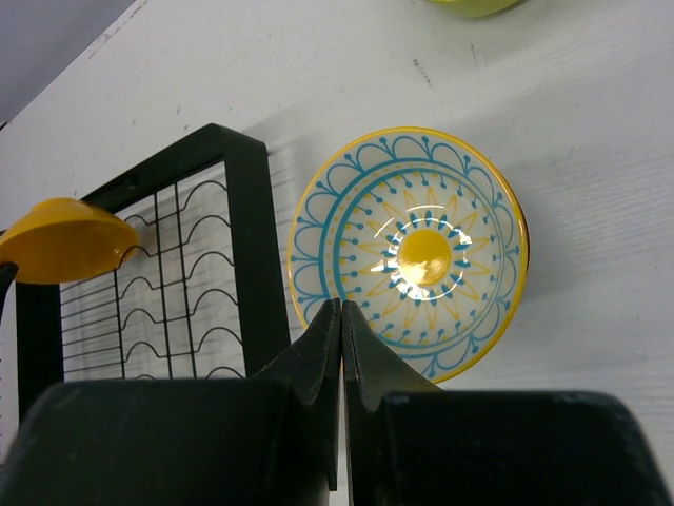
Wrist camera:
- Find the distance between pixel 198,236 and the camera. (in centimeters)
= 42.0
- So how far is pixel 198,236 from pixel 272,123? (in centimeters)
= 13.6
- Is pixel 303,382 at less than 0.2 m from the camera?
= Yes
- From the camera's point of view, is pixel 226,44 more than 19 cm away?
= Yes
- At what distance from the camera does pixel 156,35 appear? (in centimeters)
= 49.5
